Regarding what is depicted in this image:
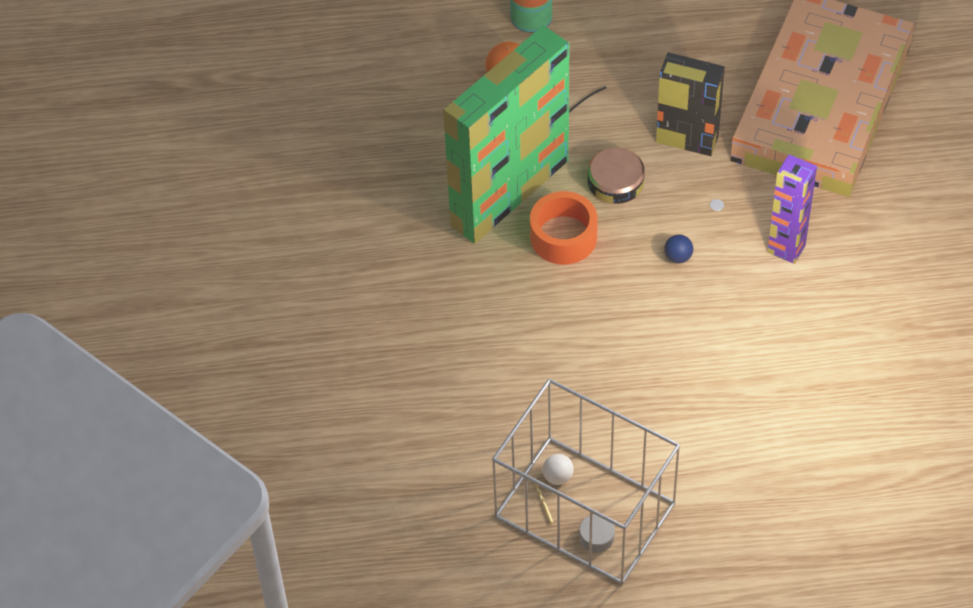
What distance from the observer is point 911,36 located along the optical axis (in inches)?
148.76

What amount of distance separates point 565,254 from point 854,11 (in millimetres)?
623

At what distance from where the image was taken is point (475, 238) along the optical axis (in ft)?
11.88

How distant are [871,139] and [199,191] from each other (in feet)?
3.33

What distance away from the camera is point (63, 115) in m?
3.79

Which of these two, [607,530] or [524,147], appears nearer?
[607,530]

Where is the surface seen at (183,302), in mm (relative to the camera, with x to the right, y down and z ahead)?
(-443, -3, 3589)

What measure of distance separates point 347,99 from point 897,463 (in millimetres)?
1026

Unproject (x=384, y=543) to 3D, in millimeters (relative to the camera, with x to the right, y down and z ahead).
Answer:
(-140, 327, 3360)

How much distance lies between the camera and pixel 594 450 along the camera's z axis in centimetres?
343.3

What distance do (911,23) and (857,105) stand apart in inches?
7.29

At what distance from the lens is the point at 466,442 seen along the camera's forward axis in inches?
135.62

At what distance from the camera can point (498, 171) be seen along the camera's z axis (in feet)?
11.64

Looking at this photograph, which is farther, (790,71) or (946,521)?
(790,71)

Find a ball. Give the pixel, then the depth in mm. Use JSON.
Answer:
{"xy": [679, 248], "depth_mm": 3572}

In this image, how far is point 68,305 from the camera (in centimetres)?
359.0

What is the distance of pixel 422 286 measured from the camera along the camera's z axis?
3593 millimetres
